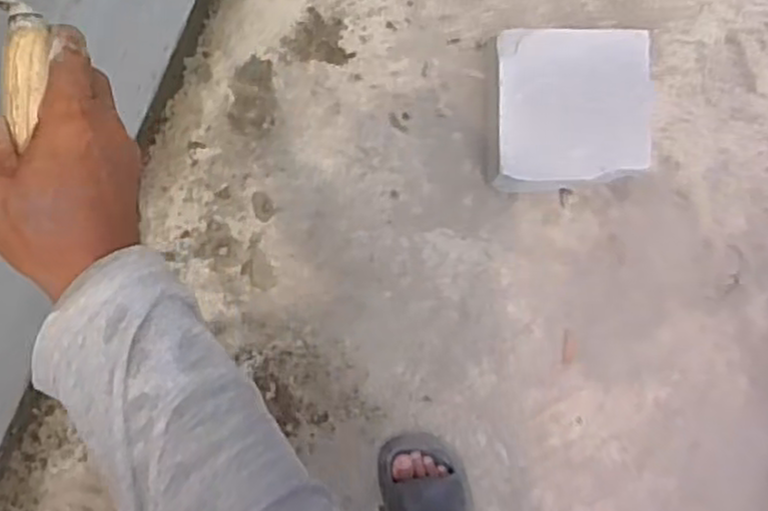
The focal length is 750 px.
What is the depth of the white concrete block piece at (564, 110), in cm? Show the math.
Endpoints: (573, 28), (573, 188)
Real size ~ 21.4 cm
Size in pixels = 188 - 28 = 160 px
Distance = focal length * real size / size in pixels = 750 * 21.4 / 160 = 100.3 cm
